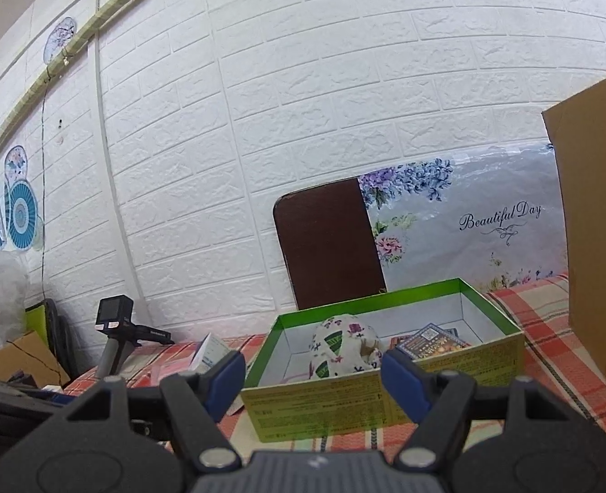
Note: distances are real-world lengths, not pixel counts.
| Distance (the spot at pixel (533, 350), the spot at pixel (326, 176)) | 45cm |
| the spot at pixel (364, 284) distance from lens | 60cm |
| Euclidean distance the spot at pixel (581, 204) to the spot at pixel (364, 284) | 40cm |
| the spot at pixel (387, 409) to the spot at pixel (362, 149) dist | 45cm |
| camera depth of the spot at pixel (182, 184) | 67cm |
